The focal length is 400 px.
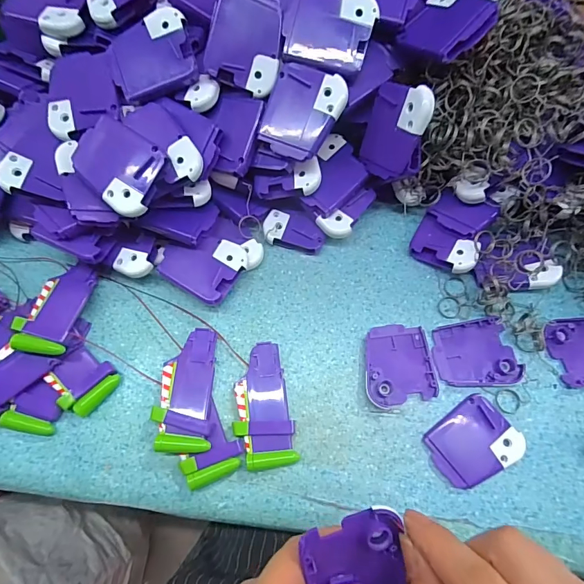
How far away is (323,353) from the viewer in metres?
0.312

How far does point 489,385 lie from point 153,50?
34.7 cm

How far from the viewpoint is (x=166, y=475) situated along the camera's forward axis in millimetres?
282

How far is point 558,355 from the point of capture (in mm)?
304

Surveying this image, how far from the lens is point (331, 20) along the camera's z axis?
287 millimetres

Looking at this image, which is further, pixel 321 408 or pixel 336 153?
pixel 336 153

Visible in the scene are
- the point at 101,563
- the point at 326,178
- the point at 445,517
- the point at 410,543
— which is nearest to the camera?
the point at 410,543

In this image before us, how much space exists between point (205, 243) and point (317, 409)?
0.517ft

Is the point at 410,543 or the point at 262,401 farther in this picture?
the point at 262,401

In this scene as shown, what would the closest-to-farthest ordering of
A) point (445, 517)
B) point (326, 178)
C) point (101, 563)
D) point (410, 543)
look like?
point (410, 543)
point (445, 517)
point (326, 178)
point (101, 563)

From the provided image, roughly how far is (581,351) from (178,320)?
31.6 cm

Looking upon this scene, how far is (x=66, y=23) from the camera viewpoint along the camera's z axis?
30.8 centimetres

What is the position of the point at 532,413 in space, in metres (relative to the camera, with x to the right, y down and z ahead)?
(0.179, 0.091, 0.292)

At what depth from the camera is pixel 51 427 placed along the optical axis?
29.2cm

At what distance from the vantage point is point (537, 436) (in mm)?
286

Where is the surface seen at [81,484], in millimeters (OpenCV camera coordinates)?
(-151, 139, 281)

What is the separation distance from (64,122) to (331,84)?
19.4 cm

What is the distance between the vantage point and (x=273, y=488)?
0.278m

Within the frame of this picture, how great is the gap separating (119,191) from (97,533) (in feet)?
2.081

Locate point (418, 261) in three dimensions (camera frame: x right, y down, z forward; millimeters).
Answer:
(107, -25, 335)

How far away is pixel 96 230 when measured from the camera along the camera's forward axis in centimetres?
30.4

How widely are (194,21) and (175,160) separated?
105mm

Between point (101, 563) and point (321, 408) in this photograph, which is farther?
point (101, 563)
